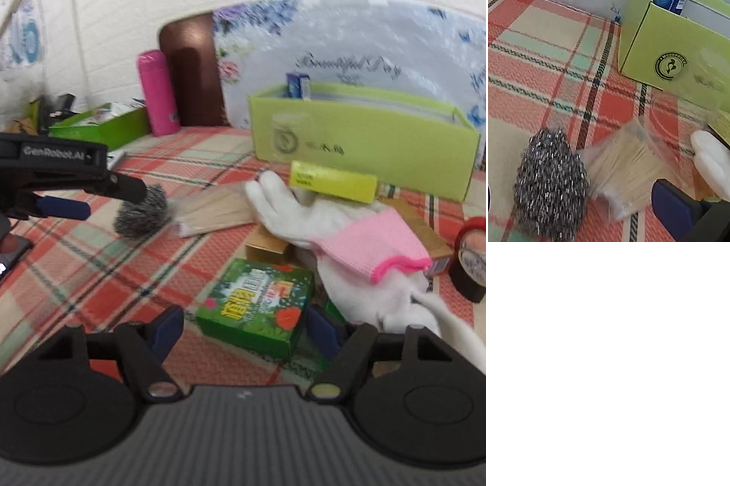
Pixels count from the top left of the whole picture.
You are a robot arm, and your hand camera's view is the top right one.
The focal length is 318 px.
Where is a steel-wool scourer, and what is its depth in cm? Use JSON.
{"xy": [552, 194], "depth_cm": 17.5}
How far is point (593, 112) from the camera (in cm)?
28.7
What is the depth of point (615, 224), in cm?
21.1
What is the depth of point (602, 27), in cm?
41.7
